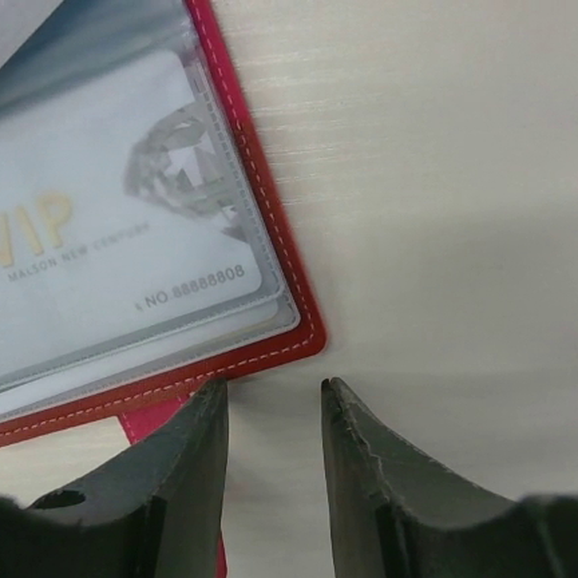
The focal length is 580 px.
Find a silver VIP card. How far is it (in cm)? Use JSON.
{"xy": [67, 234], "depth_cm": 13.3}
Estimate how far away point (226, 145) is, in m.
0.124
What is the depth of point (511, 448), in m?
0.154
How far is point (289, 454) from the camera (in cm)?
15.9
